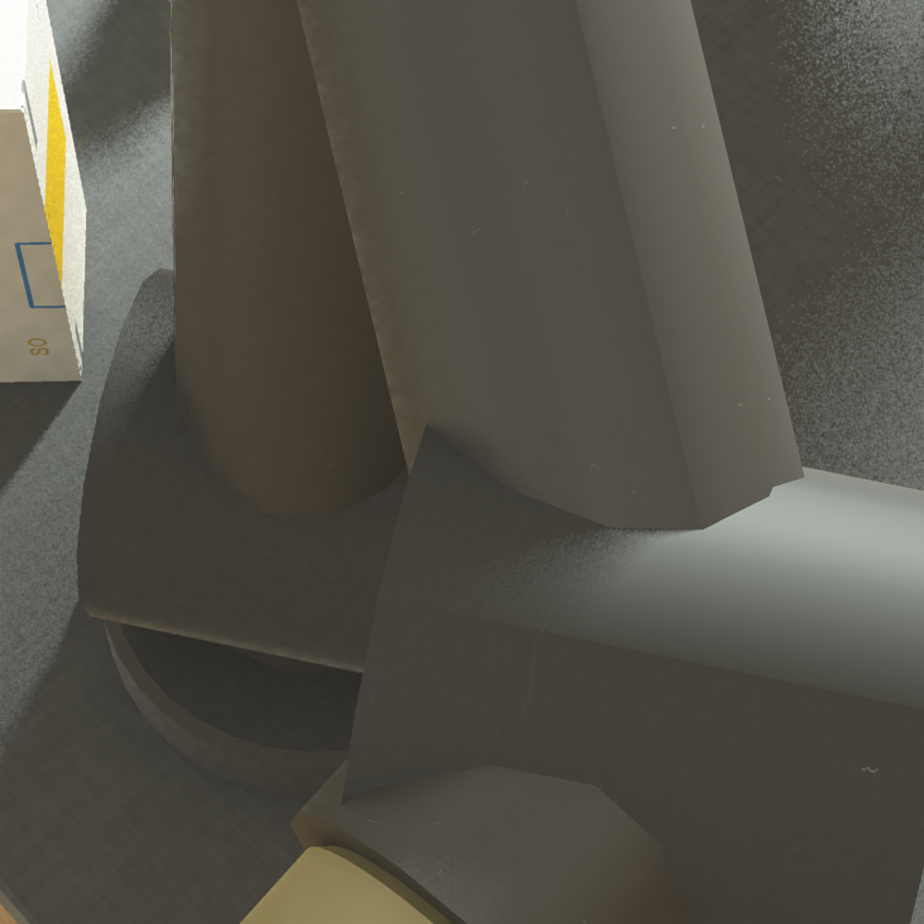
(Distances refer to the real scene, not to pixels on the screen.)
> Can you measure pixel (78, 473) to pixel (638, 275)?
~46.3 centimeters
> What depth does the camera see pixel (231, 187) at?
~86.3 centimeters
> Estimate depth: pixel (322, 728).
~103.6 centimeters
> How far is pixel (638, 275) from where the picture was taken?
~67.6 centimeters
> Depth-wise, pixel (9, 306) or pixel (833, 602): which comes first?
pixel (833, 602)
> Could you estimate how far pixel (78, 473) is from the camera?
~110.9 centimeters
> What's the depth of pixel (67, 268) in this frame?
~108.3 centimeters
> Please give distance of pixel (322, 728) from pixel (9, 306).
~16.7 centimeters
